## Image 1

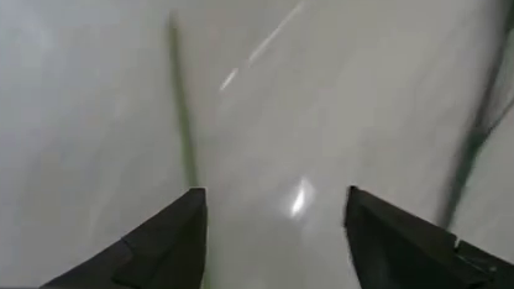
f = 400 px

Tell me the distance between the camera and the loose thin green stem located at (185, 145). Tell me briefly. It's 21.3 cm away.
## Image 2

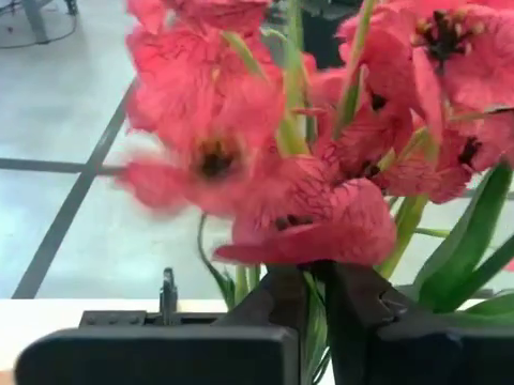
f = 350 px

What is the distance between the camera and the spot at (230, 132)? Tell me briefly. 11.2 cm from the camera.
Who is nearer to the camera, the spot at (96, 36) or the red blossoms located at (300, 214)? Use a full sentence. The red blossoms located at (300, 214) are closer to the camera.
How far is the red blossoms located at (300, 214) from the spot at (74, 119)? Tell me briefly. Roughly 218.3 cm in a straight line.
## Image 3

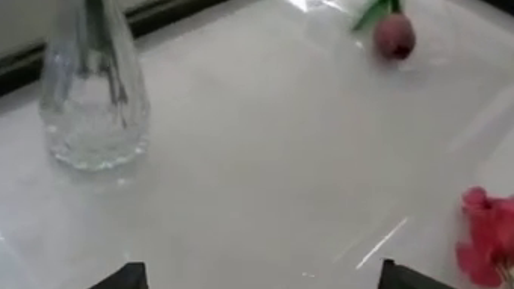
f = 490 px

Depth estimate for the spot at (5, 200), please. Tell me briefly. 27.9 cm or so.
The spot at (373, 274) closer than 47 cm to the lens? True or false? true
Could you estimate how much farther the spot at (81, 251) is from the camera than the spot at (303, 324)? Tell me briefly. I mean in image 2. I'd say 131.3 cm.
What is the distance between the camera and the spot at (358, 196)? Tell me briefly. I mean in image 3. Approximately 33.4 cm.
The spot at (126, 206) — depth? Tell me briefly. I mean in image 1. I'd estimate 20.4 cm.
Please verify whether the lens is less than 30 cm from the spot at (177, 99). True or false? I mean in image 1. true
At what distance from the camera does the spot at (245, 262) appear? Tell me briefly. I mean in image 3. Around 27.9 cm.
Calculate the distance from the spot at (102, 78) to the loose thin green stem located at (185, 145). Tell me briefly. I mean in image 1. I'd say 5.8 cm.
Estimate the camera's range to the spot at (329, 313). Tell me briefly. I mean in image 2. 8.3 cm from the camera.
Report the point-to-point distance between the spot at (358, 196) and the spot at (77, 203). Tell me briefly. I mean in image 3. ~18.3 cm
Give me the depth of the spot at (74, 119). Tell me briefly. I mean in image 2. Maybe 198.2 cm.
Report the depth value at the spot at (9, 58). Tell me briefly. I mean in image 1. I'd say 20.4 cm.
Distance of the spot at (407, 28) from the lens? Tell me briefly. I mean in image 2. The camera is 10.2 cm from the spot at (407, 28).
